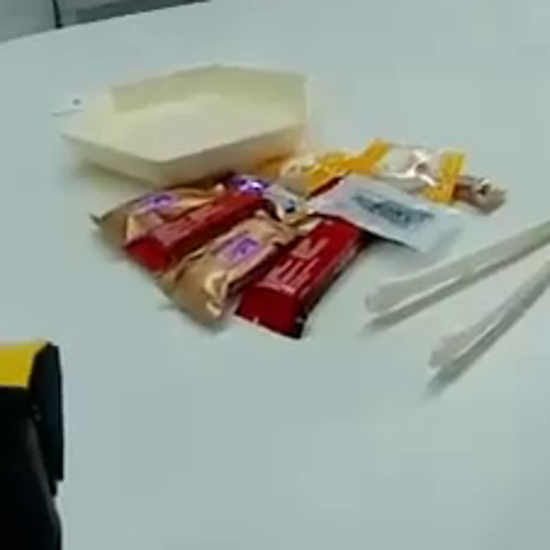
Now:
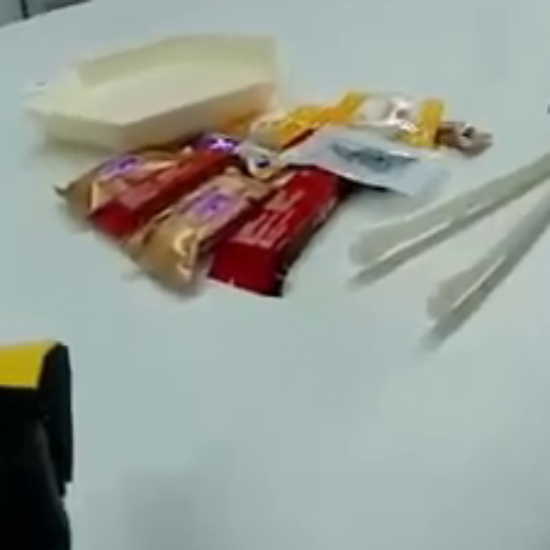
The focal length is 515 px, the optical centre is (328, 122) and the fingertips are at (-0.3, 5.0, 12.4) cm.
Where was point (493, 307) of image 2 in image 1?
[493, 359]
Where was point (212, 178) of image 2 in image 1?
[243, 222]
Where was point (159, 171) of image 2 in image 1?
[192, 209]
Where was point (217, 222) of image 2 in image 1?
[246, 265]
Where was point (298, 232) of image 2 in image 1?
[319, 279]
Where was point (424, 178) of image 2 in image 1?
[438, 235]
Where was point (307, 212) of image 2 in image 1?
[329, 261]
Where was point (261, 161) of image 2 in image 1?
[289, 206]
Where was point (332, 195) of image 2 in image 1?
[353, 245]
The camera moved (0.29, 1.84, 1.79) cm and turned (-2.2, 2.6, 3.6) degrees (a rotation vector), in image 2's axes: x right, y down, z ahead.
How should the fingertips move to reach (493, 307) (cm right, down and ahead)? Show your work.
Same point in image 1: (493, 359)
Lens distortion: too large to triangulate
Depth: about 18.7 cm
Right of the camera: about 6.5 cm
Down from the camera: about 7.3 cm
From the fingertips = (right, down, depth) - fingertips = (6.5, 7.3, 18.7) - (-0.3, 5.0, 12.4) = (6.8, 2.3, 6.3) cm
Between the fingers? no
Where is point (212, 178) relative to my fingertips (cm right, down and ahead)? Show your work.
Same point in image 1: (243, 222)
Lens distortion: small
Corrected for the turn = (243, 222) rotated by (2.2, -2.6, -3.6) degrees = (225, 208)
Parallax in y = 208 - 178 = 30 px
Pixels from centre = 208 - 122 = 86 px
Depth = (focal length * move down - pixels from centre * move ahead) / parallax = (515 * 1.84 - 86 * 1.79) / 30 = (947.6 - 153.94) / 30 = 793.66 / 30 = 26.5 cm
Right of the camera: about -6.1 cm
Down from the camera: about 3.0 cm
From the fingertips = (right, down, depth) - fingertips = (-6.1, 3.0, 26.5) - (-0.3, 5.0, 12.4) = (-5.8, -2.0, 14.1) cm
Between the fingers? no
